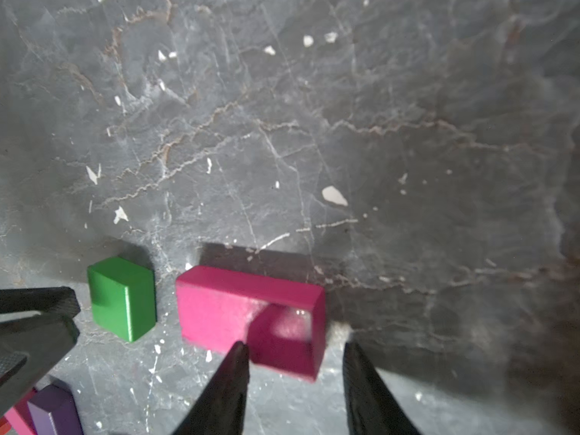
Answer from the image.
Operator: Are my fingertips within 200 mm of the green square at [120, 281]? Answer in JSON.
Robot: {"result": true}
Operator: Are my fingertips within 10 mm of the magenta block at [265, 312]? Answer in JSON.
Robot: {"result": false}
